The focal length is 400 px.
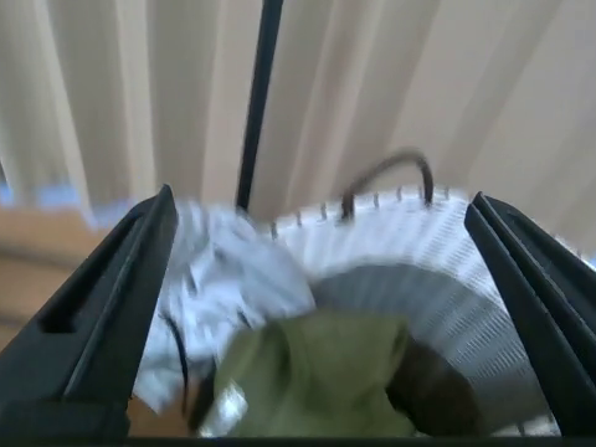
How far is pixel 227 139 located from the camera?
0.834 metres

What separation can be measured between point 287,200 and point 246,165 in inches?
5.18

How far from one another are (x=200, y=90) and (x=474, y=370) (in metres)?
0.688

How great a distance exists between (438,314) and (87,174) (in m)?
0.773

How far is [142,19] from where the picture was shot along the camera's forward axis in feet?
2.241

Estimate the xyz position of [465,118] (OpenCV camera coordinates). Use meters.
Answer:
(0.328, -0.205, 0.793)

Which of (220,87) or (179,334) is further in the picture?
(220,87)

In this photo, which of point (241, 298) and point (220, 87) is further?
point (220, 87)

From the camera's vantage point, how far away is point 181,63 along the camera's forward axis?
73.1 centimetres

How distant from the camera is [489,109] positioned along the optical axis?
0.777 metres

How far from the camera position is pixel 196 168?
882 millimetres

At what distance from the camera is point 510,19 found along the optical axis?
0.661 meters

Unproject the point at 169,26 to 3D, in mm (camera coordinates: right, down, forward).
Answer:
(-220, -339, 692)

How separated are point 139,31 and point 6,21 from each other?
0.765 ft

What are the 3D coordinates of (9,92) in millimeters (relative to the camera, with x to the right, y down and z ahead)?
(-558, -253, 772)

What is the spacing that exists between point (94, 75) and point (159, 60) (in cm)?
12.2

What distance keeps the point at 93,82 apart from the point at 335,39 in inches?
17.78

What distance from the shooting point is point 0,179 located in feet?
3.057

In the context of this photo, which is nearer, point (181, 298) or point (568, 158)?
point (181, 298)

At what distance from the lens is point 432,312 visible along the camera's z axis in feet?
2.175

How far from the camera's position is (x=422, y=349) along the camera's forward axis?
28.15 inches
